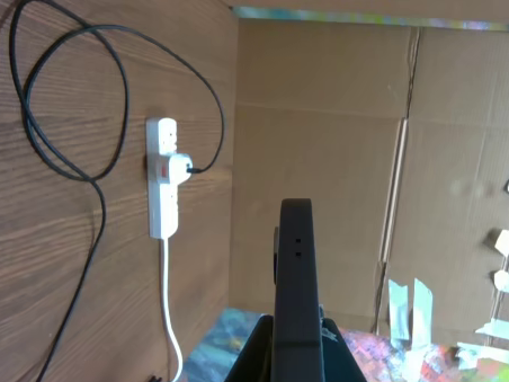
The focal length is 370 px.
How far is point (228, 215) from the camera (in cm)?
101.6
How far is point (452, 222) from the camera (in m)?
0.949
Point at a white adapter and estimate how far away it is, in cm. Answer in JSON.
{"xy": [169, 163], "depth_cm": 58.4}
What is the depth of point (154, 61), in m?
0.593
